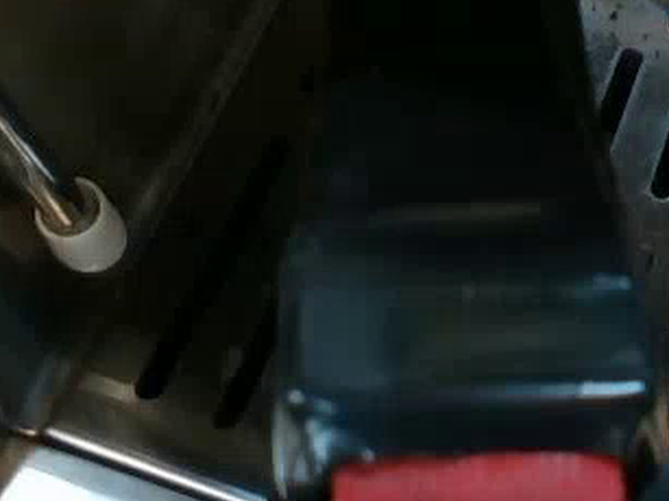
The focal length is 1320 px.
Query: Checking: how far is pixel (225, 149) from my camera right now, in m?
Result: 0.282
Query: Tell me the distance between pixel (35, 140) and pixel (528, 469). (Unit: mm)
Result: 145
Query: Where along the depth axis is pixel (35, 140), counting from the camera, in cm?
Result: 21.6
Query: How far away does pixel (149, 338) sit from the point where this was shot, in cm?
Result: 25.9
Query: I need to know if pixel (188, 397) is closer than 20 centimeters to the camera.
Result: no
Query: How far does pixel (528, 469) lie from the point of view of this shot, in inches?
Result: 3.4
